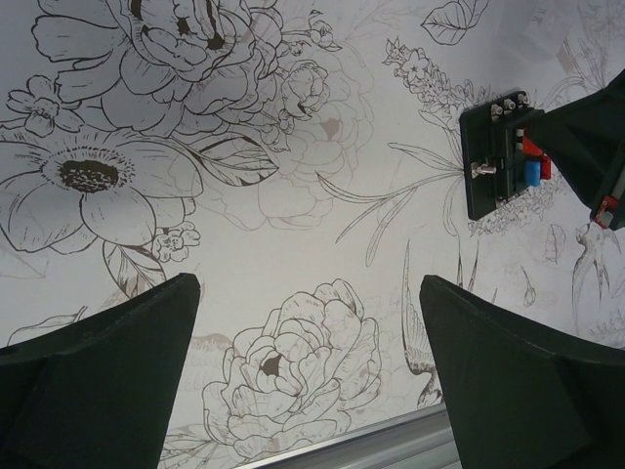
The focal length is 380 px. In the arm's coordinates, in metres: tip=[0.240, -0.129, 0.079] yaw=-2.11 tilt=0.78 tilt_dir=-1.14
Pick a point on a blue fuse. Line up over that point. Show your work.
Blue fuse: pixel (532, 166)
Where the gripper would land: (235, 237)
Error right in the picture ~ 0.225 m
Error up in the picture ~ 0.032 m
Picture right, in the arm's axes = (cos(yaw), sin(yaw)) = (cos(-2.11), sin(-2.11)) = (-0.513, -0.858)
Picture up, in the arm's axes = (-sin(yaw), cos(yaw)) = (0.858, -0.513)
Move = error right * picture right + error up * picture up = 0.225 * (-0.513, -0.858) + 0.032 * (0.858, -0.513) = (-0.088, -0.209) m
New position = tip + move = (0.240, -0.129) + (-0.088, -0.209) = (0.152, -0.338) m
Distance to move = sqrt((-0.088)**2 + (-0.209)**2) = 0.227 m
Lined up before the move (within 0.02 m)? 0.227 >= 0.02, so no
